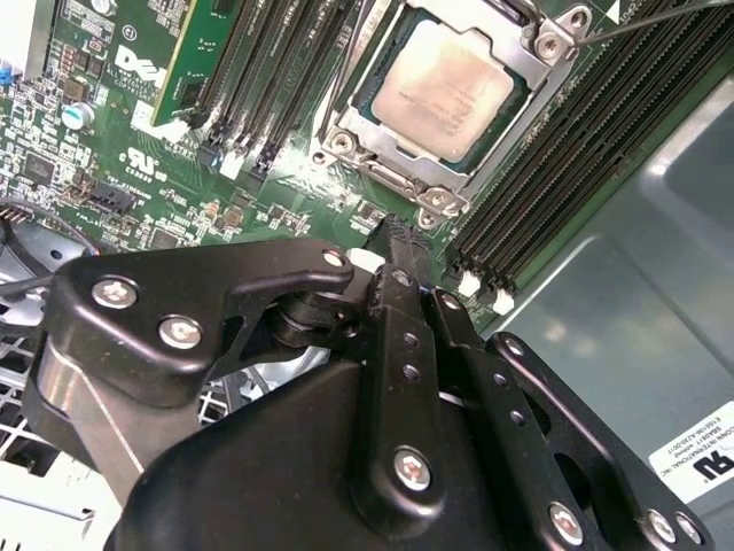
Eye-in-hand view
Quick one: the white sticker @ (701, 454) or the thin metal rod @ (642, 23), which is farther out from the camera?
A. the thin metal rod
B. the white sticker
A
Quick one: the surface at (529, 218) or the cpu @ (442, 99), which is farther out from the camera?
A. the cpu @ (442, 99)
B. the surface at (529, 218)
B
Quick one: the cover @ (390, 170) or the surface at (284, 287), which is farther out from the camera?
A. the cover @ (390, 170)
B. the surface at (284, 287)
A
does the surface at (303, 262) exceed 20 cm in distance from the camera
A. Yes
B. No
B
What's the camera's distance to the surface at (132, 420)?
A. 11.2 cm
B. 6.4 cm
B
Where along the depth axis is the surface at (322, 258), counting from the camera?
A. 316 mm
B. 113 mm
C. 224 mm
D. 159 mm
B
